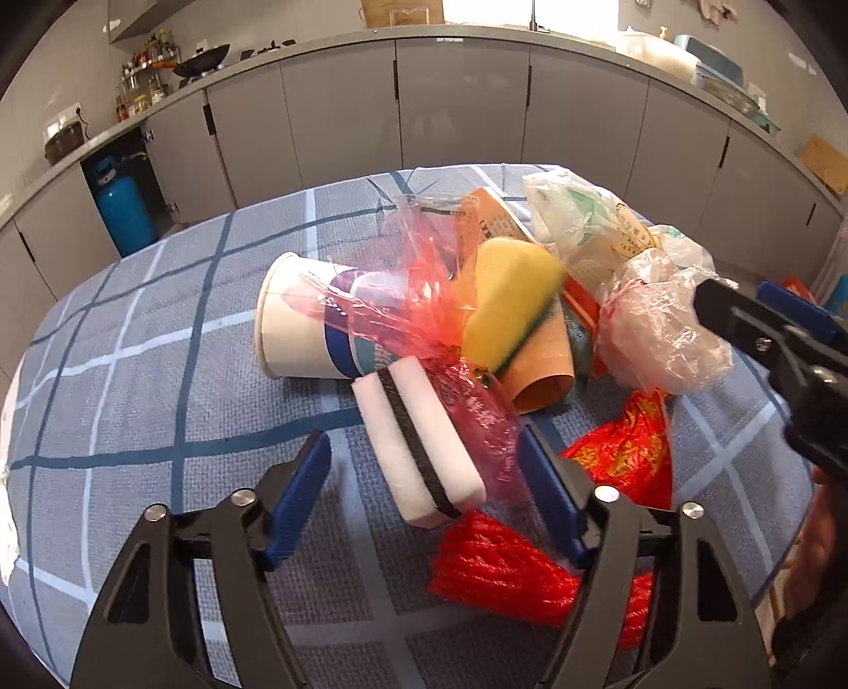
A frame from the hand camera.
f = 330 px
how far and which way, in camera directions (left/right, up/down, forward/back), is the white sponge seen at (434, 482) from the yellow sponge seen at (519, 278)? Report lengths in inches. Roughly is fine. Left: 2 in, then down: 3 in, then back: 2 in
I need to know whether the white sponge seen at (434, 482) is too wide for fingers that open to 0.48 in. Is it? Yes
